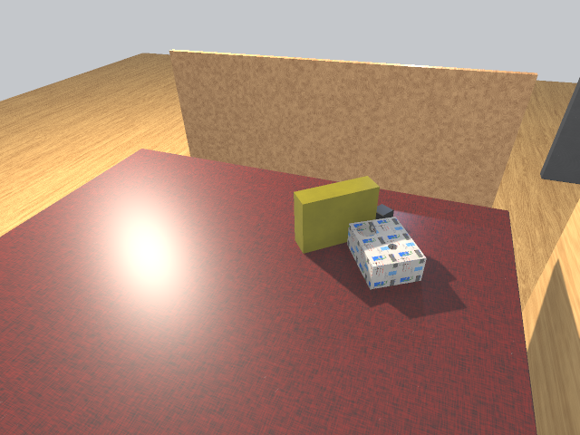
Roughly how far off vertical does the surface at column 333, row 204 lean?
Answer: 0°.
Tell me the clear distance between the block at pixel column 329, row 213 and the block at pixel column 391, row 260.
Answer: 1 cm.
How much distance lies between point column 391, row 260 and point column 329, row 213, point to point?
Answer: 16 cm.
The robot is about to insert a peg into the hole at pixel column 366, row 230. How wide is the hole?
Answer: 4 cm.
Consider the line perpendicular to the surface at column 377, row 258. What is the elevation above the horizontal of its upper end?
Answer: 90°.
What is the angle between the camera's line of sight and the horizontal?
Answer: 36°.
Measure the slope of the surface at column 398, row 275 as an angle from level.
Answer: 90°.
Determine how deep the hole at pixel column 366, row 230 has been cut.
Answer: 1 cm.
